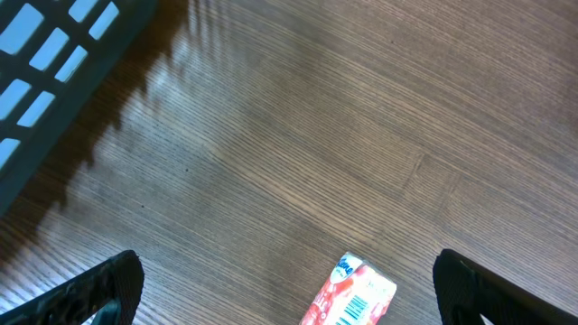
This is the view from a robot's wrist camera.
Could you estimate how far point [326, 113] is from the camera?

around 25.5 centimeters

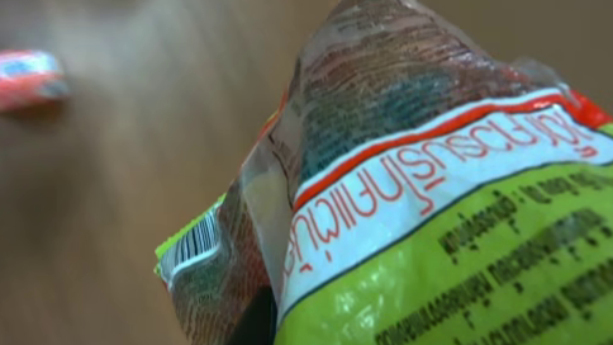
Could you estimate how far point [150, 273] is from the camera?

around 40.3 centimeters

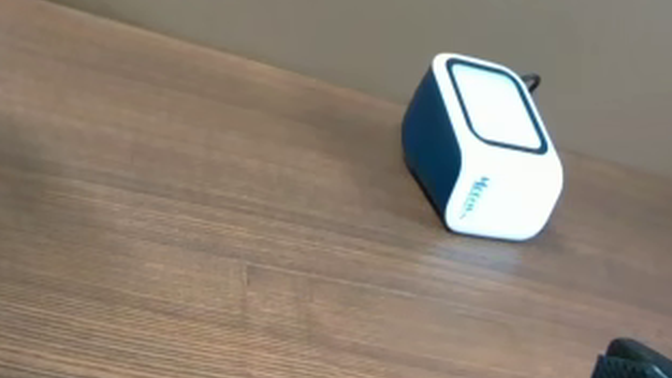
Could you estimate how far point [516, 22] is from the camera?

around 64.5 centimeters

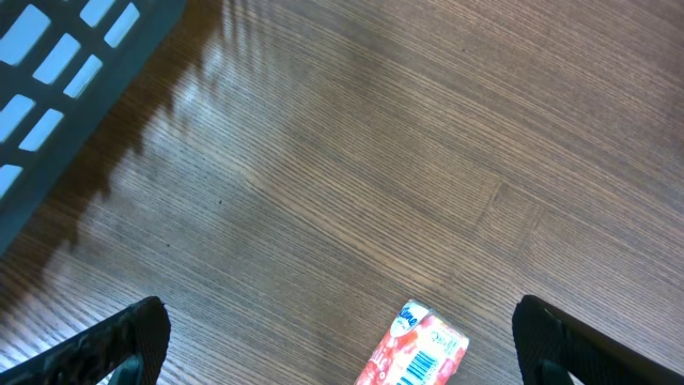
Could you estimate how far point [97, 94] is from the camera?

around 21.8 centimeters

